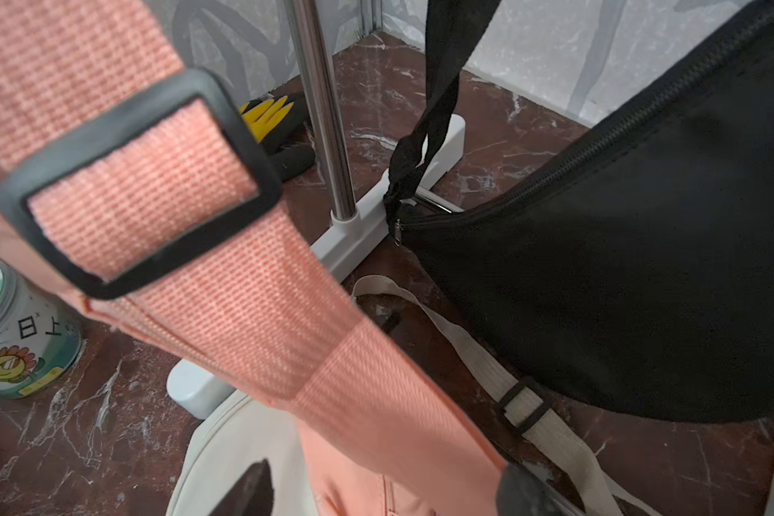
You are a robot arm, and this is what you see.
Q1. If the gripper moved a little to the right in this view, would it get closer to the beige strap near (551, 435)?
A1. yes

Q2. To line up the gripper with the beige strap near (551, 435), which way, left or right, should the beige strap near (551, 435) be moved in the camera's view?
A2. left

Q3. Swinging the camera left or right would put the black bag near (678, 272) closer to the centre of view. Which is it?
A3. right

